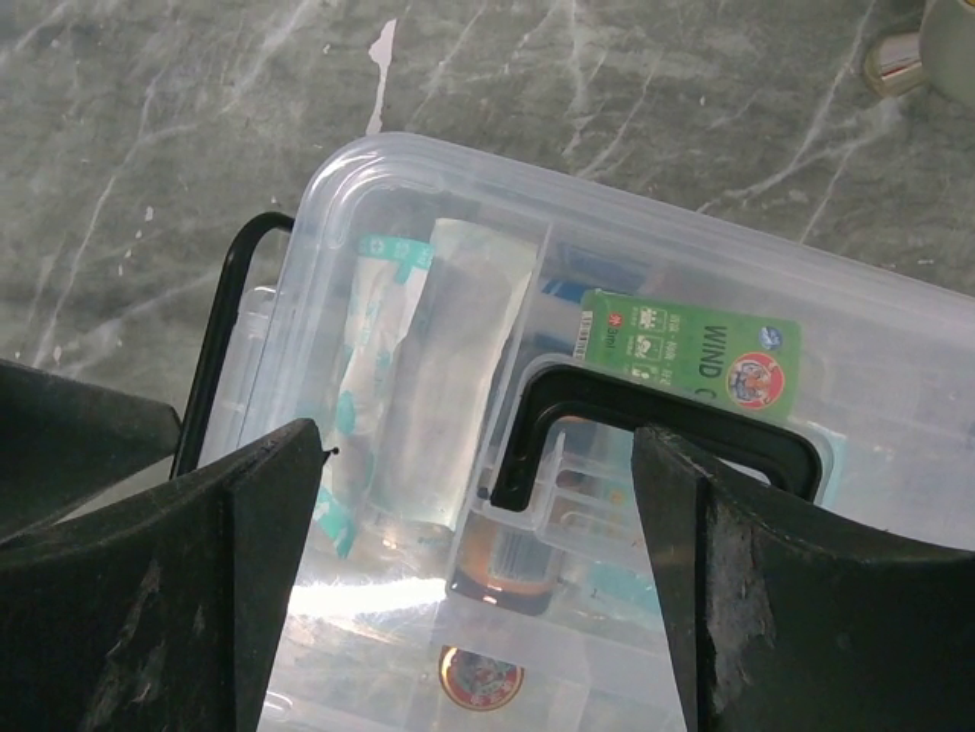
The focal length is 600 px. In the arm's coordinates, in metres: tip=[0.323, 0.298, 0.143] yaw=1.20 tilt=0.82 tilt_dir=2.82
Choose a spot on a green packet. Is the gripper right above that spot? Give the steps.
Green packet: at (733, 359)
Going straight down, the gripper lands at: (487, 426)
Offset right in the picture ≈ 0.065 m
Offset up in the picture ≈ 0.018 m
Picture right, in the arm's axes = (cos(yaw), sin(yaw)) = (cos(1.20), sin(1.20)) = (0.362, 0.932)
Picture up, in the arm's axes = (-sin(yaw), cos(yaw)) = (-0.932, 0.362)
Move = offset right * picture right + offset up * picture up = 0.065 * (0.362, 0.932) + 0.018 * (-0.932, 0.362) = (0.007, 0.067) m
Target = tip + move = (0.323, 0.298) + (0.007, 0.067) = (0.330, 0.365) m
Length of the move = sqrt(0.007^2 + 0.067^2) = 0.067 m
Lined up (within 0.02 m)? 0.067 >= 0.02, so no
